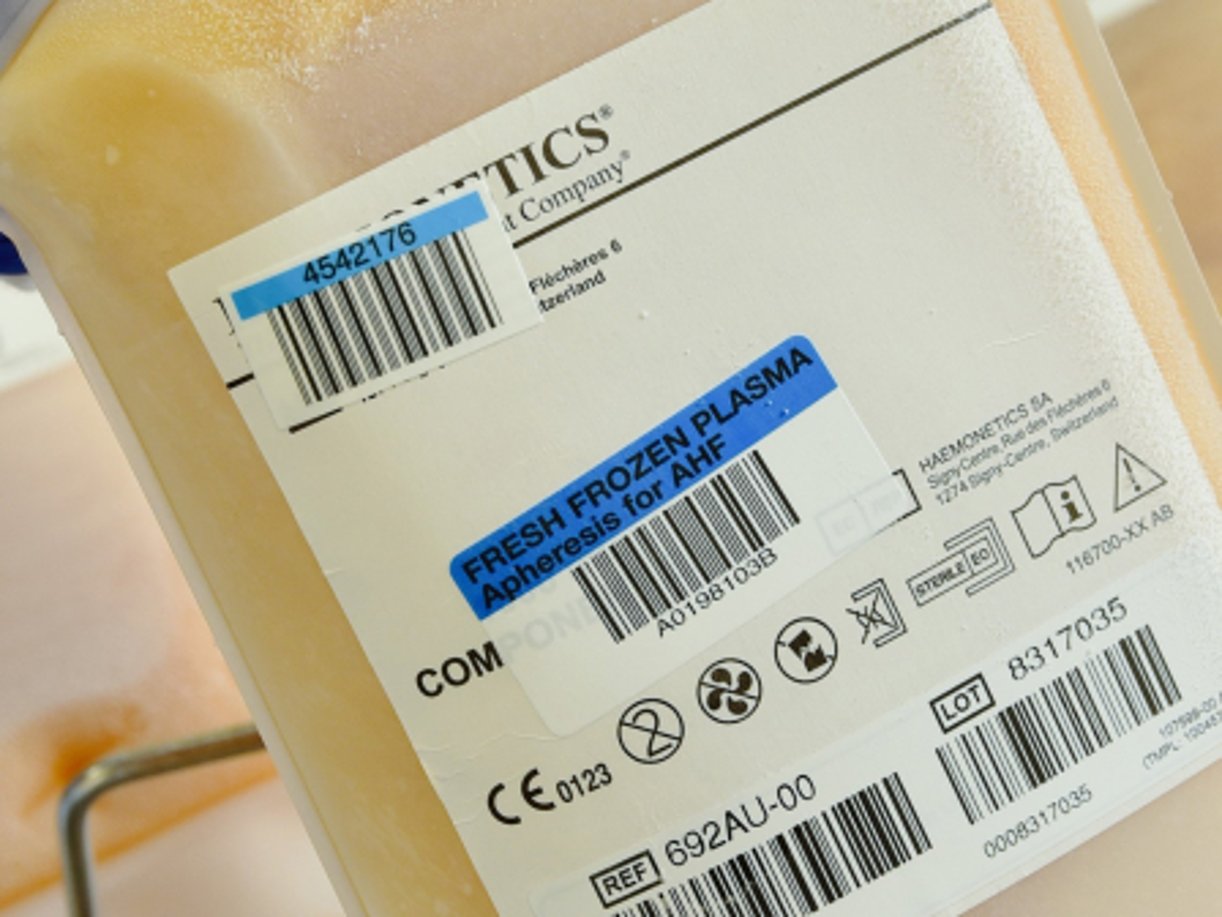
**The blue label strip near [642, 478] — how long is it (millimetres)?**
49 mm

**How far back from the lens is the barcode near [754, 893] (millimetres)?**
271 mm

